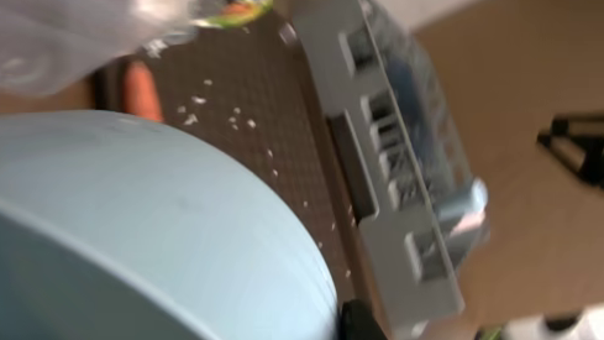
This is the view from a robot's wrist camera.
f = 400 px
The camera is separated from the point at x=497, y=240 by 0.97 meters.
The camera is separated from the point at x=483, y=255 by 0.99 meters.
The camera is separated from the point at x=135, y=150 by 0.08 meters.
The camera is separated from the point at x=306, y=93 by 0.53 meters.
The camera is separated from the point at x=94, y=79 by 0.26 meters.
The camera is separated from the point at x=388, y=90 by 0.51 meters.
